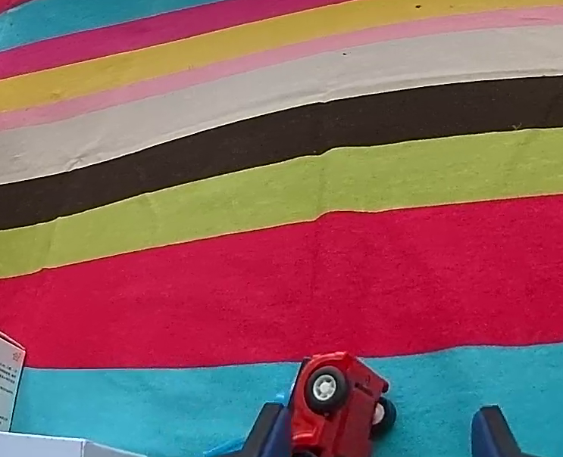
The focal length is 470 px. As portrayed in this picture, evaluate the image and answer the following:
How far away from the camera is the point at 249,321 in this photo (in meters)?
0.191

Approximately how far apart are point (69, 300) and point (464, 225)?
21.5cm

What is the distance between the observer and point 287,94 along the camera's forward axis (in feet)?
0.917

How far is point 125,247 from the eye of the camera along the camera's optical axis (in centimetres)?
25.5

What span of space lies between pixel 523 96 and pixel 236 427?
0.680ft

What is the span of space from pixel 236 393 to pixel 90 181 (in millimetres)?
207

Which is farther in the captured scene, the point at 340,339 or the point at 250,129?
the point at 250,129

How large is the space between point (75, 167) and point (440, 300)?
0.285m

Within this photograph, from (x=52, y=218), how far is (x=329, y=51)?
221mm

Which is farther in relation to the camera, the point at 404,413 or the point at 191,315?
the point at 191,315

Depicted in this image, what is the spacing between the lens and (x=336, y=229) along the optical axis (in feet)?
0.657

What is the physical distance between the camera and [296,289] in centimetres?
19.1

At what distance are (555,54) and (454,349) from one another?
0.188 meters

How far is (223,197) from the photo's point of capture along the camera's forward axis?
244mm

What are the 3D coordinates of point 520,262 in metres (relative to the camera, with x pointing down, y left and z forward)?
(0.012, -0.089, 0.159)

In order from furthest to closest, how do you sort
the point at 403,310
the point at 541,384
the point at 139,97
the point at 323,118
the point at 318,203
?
the point at 139,97 → the point at 323,118 → the point at 318,203 → the point at 403,310 → the point at 541,384

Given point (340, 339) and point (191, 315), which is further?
point (191, 315)

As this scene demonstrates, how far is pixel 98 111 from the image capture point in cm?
36.0

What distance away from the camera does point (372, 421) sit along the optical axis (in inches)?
5.41

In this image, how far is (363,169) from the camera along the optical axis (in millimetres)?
217

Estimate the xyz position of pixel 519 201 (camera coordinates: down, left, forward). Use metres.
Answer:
(-0.013, -0.097, 0.175)

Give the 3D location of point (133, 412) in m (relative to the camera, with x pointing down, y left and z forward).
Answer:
(0.078, 0.069, 0.188)

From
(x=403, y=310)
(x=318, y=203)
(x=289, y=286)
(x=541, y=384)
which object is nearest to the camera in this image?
(x=541, y=384)
